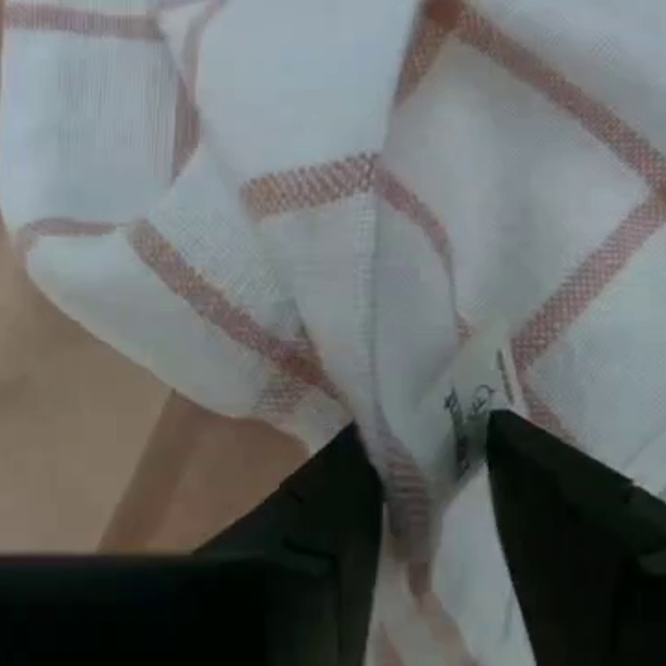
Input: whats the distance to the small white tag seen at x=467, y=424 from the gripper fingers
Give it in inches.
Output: Close to 0.2 in.
